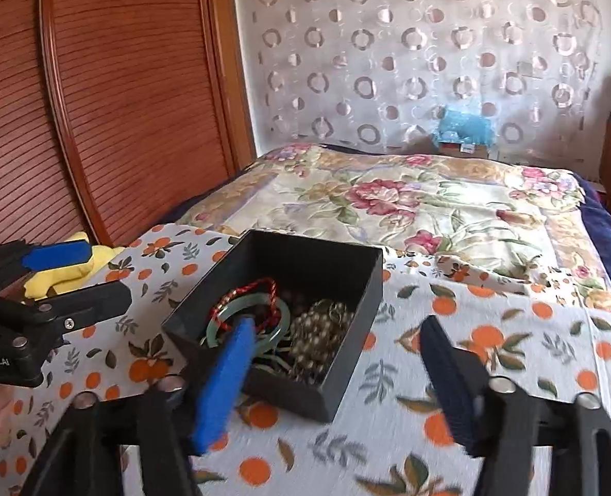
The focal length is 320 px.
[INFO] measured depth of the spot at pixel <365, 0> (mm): 1469
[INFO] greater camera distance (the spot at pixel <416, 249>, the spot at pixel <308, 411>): spot at pixel <416, 249>
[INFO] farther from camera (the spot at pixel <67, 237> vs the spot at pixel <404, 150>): spot at pixel <404, 150>
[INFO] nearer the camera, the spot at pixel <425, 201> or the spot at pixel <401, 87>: spot at pixel <425, 201>
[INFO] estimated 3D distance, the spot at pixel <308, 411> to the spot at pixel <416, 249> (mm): 663
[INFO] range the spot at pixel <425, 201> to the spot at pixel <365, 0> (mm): 1437
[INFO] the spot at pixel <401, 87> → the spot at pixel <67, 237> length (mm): 1886
